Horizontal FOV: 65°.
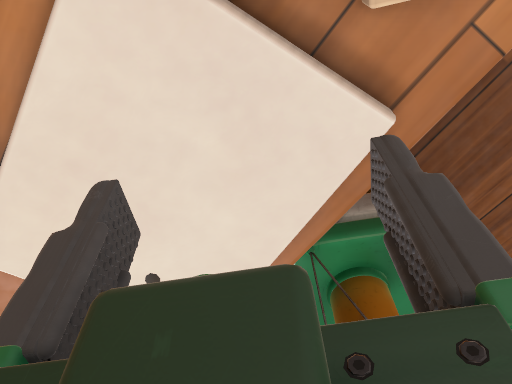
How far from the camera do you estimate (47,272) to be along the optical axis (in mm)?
113

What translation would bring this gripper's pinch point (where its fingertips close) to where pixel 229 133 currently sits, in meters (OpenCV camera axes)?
(-0.020, -0.050, 0.193)

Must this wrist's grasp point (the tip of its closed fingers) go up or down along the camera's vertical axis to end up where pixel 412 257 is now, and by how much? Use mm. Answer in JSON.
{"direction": "down", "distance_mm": 20}

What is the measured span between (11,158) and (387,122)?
33.2 cm

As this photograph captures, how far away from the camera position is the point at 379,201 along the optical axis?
14.7cm

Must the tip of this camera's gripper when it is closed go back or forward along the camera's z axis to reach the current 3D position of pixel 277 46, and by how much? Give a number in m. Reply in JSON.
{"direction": "forward", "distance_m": 0.154}

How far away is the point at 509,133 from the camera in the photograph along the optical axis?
1256 millimetres

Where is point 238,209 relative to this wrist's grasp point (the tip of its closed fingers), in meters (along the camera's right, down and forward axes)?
(-0.014, 0.018, 0.239)

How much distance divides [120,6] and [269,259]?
0.275 meters

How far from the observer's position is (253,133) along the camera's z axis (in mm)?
352

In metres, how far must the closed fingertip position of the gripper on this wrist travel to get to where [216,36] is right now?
0.191

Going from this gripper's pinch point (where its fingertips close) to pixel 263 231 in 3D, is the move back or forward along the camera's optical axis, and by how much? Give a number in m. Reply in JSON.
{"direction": "forward", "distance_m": 0.255}

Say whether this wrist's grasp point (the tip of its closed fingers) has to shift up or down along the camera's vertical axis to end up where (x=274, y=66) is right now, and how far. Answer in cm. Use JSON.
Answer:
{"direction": "up", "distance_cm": 9.8}

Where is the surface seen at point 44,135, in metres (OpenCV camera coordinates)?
(-0.182, -0.049, 0.348)

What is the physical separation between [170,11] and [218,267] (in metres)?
0.259

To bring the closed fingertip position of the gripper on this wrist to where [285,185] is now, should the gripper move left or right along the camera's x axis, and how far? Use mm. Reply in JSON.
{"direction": "right", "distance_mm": 31}

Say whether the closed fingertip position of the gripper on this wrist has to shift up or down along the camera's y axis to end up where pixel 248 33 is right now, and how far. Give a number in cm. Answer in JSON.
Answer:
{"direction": "up", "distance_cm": 11.9}

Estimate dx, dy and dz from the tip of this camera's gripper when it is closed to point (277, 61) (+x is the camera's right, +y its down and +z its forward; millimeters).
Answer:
(20, -101, 160)

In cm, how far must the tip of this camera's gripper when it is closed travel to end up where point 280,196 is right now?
23.3

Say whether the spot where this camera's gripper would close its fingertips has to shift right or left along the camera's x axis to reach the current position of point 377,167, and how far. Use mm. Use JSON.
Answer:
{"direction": "right", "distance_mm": 46}
